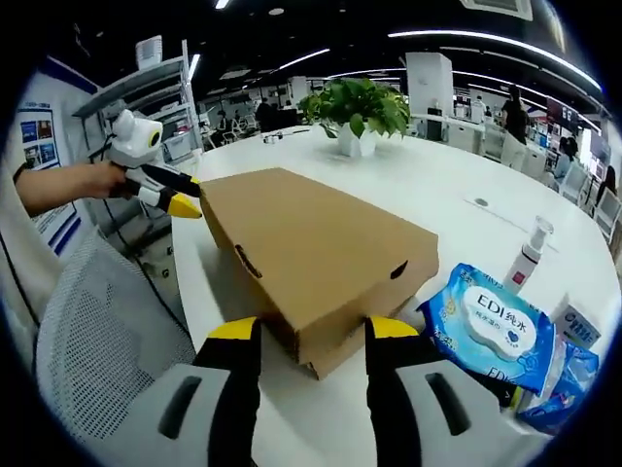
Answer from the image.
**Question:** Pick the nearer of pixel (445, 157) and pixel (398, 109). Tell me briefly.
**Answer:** Pretty sure it's pixel (398, 109).

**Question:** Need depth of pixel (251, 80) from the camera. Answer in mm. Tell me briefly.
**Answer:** It's about 5004 mm away.

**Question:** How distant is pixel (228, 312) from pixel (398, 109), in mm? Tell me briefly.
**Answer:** It's about 723 mm.

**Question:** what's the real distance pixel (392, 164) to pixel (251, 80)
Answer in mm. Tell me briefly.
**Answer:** 6695 mm or so.

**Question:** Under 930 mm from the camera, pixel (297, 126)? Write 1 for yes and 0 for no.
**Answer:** 0

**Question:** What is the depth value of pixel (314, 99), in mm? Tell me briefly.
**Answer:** About 598 mm.

